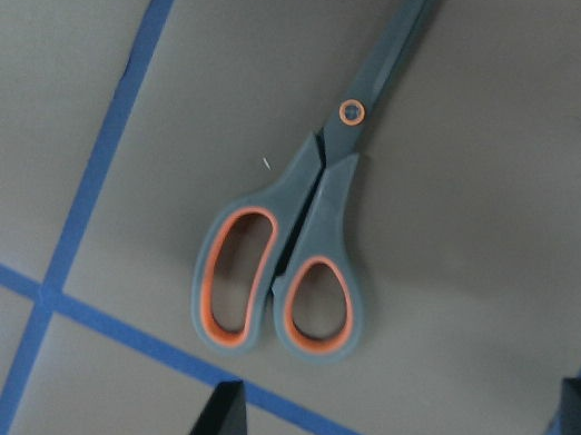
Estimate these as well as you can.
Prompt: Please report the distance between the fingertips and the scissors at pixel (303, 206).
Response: 93 millimeters.

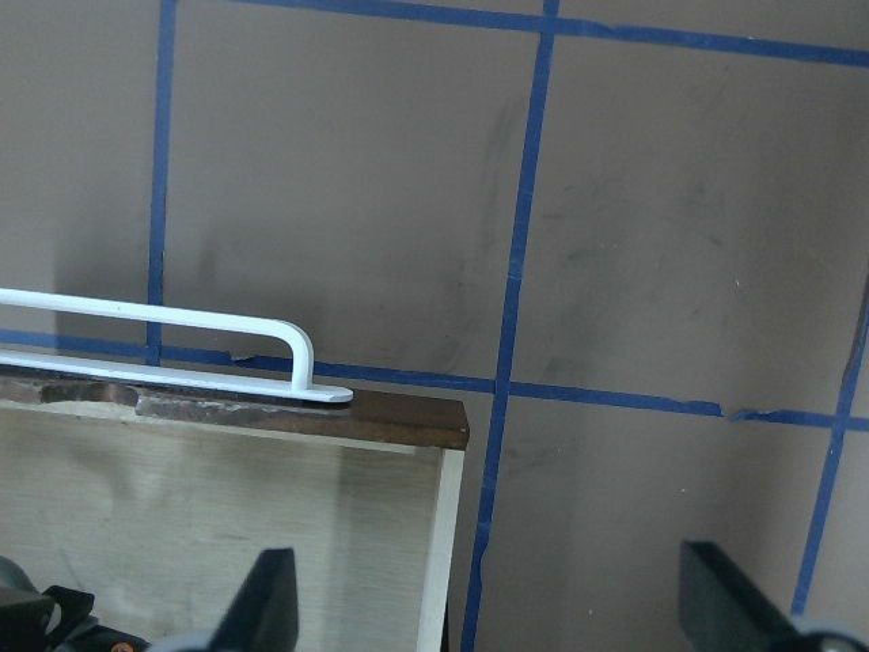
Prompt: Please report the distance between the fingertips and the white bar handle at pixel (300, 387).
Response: 154 millimeters.

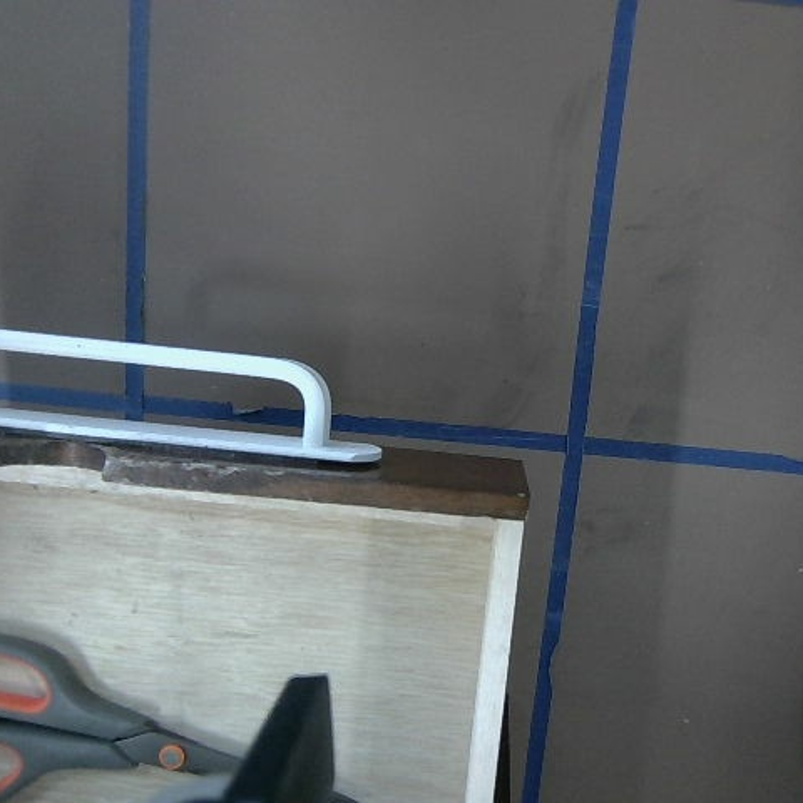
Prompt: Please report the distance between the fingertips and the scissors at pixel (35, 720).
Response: 273 millimeters.

